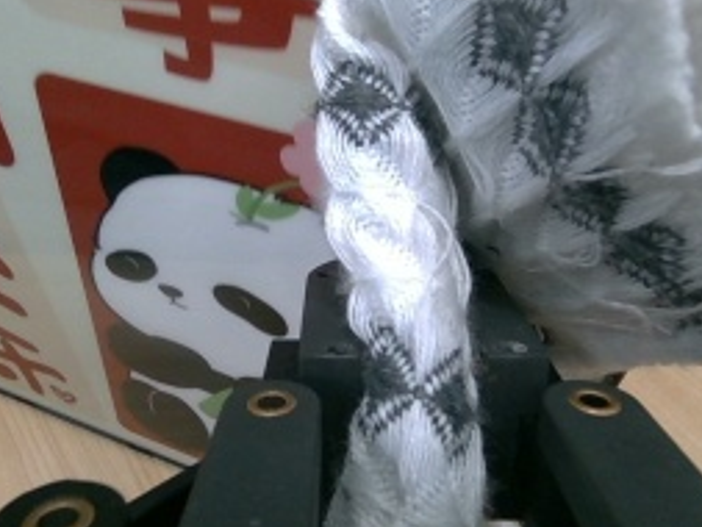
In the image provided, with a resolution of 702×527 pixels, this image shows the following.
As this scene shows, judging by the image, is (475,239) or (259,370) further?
(259,370)

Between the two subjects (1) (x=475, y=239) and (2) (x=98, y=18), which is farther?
(2) (x=98, y=18)

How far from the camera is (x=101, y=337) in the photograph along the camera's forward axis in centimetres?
20.3

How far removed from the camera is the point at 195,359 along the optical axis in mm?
189

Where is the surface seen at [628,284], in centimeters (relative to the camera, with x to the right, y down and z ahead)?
(3.9, 0.3, 8.5)

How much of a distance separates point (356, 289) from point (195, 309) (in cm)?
10.3

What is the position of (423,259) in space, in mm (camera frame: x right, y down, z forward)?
(9, -1, 76)

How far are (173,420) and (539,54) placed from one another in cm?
19.8

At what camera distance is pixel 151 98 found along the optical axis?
0.124m

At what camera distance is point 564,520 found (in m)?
0.068

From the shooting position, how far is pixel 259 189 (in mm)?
130

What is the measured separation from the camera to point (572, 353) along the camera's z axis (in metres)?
0.101

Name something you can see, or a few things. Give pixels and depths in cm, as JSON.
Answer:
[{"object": "board", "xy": [148, 153], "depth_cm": 13.5}, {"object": "cloth", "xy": [595, 123], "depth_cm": 7.4}]

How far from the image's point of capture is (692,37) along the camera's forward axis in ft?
0.220

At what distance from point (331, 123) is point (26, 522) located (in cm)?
5.6

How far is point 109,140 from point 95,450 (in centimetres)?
17.9

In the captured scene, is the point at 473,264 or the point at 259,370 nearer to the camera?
the point at 473,264

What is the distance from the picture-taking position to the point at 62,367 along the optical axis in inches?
9.12
